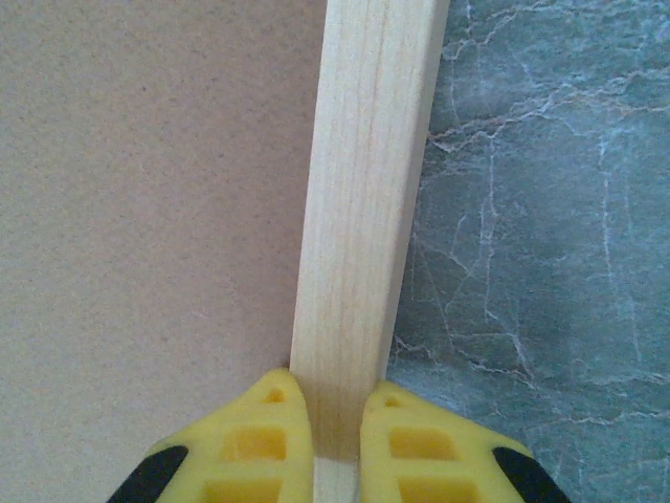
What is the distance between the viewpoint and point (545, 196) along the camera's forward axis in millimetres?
89

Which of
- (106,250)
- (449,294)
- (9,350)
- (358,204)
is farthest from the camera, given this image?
(9,350)

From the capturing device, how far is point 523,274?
0.094 m

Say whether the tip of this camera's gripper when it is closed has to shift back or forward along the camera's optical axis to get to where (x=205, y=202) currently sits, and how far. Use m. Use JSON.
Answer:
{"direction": "forward", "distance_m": 0.020}

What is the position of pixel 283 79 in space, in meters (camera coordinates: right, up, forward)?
(-0.014, 0.041, 0.100)

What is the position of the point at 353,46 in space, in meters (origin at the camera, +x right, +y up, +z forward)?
(0.003, 0.036, 0.073)

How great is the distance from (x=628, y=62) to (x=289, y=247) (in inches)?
3.31

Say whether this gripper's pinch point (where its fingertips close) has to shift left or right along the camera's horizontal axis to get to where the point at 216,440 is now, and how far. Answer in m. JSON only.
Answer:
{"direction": "left", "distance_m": 0.020}

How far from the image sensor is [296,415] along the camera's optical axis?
0.242ft

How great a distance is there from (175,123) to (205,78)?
15 millimetres

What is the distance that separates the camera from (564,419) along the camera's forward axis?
0.322 ft

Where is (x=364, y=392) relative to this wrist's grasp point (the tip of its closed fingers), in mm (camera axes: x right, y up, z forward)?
(5, 5, -9)

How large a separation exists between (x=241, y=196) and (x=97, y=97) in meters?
0.052

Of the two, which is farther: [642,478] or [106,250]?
[106,250]

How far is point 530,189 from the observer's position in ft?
0.293

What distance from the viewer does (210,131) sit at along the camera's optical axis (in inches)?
4.27

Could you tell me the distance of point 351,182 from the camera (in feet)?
0.256

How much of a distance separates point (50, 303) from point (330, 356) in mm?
112

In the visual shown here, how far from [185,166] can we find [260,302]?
43mm

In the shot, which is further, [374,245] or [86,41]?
[86,41]

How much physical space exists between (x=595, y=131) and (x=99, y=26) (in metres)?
0.127

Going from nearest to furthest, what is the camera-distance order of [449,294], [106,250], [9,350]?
[449,294], [106,250], [9,350]

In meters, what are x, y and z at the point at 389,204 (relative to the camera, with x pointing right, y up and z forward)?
(0.010, 0.008, 0.078)

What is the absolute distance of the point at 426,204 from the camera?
0.096 m

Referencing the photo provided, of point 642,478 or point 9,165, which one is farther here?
point 9,165

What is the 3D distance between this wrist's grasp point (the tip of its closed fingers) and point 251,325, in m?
0.038

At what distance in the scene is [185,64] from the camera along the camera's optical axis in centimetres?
10.6
